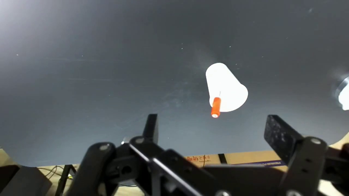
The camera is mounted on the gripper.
(1) How long is the upright white cup at pixel (x=226, y=85) please? Reply in plain English.
Solution: Tip to tip, the upright white cup at pixel (x=226, y=85) measures about 13.0 centimetres.
(2) What gripper opening do I need for the upright white cup at pixel (x=226, y=85)? Reply in plain English.
Solution: To grasp the upright white cup at pixel (x=226, y=85), the gripper must open about 8.9 centimetres.
(3) Tell me how far into the scene the marker at pixel (x=216, y=107) sits, measured from the camera. Reply in plain English.
Solution: Along the camera's viewing axis, the marker at pixel (x=216, y=107) is 46.5 centimetres out.
(4) Based on this photo, what's the distance between the marker at pixel (x=216, y=107) and the upright white cup at pixel (x=226, y=85)? Reply in plain English.
Solution: Measured in 3D, the distance from the marker at pixel (x=216, y=107) to the upright white cup at pixel (x=226, y=85) is 5.5 centimetres.
